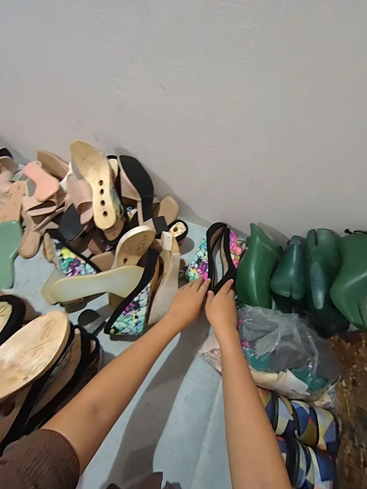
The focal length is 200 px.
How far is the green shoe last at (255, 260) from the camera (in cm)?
53.6
